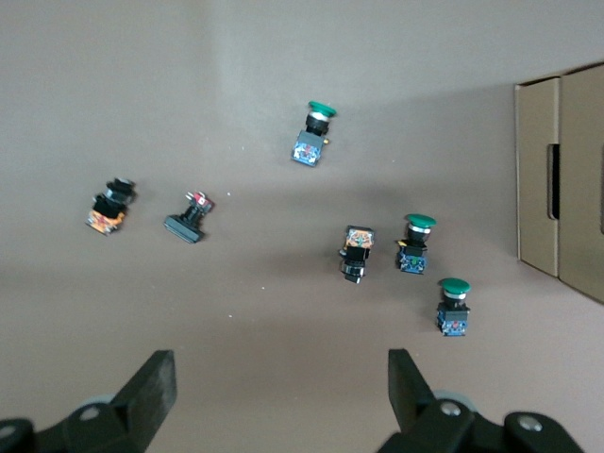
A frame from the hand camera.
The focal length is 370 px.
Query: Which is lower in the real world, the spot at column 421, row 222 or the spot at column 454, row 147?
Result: The spot at column 454, row 147.
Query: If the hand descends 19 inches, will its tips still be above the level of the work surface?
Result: No.
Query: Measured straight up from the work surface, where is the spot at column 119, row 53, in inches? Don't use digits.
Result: Zero inches.
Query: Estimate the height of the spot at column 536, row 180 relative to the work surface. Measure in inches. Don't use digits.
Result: Two inches.
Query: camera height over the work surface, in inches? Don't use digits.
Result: Twenty inches.
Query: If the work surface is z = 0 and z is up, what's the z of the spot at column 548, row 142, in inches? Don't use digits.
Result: Three inches.
